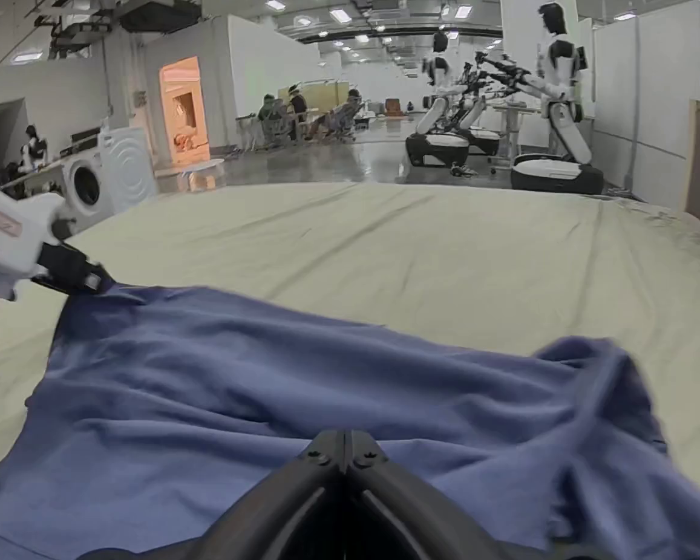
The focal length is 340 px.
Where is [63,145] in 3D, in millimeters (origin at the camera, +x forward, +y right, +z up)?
(4992, -5700, 2757)

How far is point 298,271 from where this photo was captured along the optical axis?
49.3 cm

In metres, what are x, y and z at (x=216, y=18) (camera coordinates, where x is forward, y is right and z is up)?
(5.554, -2.762, 5.540)

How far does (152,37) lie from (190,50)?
1.195 meters

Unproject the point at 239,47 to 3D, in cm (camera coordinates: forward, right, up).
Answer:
(617.2, -235.2, 508.1)

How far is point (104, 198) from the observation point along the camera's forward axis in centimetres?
223.6

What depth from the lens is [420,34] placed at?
6.562m

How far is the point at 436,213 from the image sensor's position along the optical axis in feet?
2.327

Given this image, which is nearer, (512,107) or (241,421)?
(241,421)

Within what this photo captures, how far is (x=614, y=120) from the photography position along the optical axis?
8.749 ft

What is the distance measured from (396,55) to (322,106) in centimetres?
215.1

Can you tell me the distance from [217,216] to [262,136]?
6.773 metres

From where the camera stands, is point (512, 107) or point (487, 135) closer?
point (512, 107)

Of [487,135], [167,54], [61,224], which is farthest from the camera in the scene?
[167,54]

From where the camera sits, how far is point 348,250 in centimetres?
55.0

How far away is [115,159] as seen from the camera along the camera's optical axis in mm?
2194

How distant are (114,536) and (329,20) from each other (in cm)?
922.9

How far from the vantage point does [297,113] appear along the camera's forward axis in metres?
6.895

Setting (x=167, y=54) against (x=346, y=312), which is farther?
(x=167, y=54)

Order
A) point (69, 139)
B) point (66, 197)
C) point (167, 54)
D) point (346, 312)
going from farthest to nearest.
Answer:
point (167, 54) → point (69, 139) → point (66, 197) → point (346, 312)

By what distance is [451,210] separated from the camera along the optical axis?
73.0 cm

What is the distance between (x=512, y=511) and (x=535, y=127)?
5.636 metres

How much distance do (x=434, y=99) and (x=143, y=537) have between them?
4118mm
